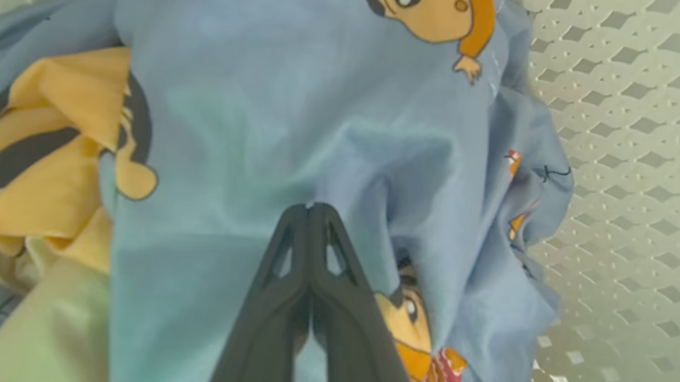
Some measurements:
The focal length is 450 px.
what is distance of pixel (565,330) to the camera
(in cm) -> Pixel (565,330) sits about 18.5 cm away.
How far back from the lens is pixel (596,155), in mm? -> The depth is 164 mm.
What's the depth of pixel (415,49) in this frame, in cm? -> Estimated at 9.0 cm.
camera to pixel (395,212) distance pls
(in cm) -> Close to 9.2 cm.
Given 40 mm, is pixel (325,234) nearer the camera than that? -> no
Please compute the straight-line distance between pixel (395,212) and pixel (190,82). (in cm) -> Best guess: 4.9 cm.
